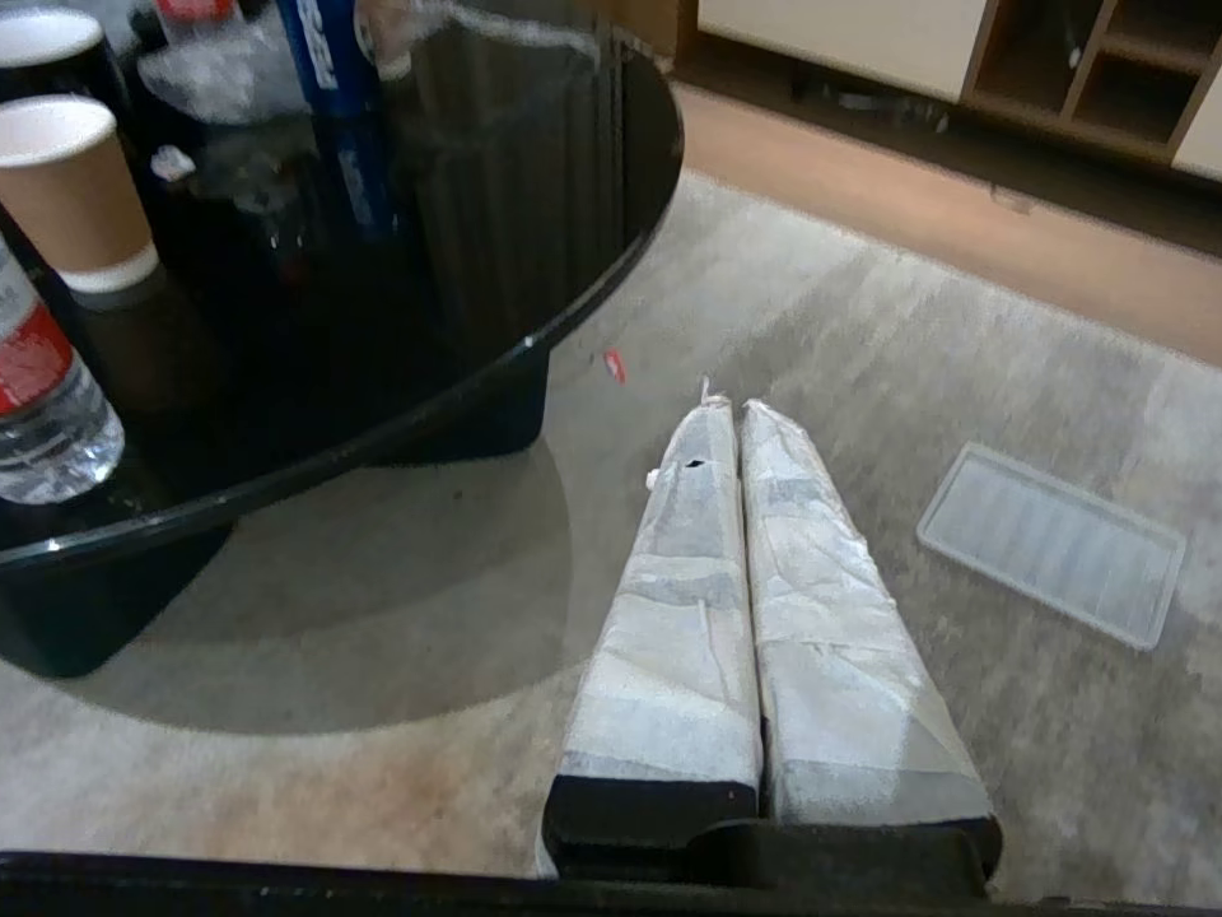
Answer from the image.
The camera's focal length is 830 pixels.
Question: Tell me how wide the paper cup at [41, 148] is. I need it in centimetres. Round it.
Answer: 8

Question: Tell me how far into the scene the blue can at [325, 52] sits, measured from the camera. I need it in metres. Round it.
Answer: 0.65

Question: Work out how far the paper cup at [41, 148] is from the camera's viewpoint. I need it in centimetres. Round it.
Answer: 48

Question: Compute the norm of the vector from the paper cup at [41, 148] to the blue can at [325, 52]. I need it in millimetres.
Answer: 246

